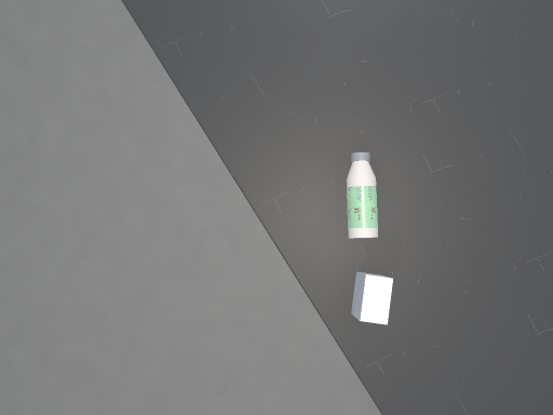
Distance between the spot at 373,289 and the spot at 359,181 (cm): 17.2
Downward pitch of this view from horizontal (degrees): 86
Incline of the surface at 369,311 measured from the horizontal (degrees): 0
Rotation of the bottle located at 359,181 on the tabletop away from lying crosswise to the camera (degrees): 88
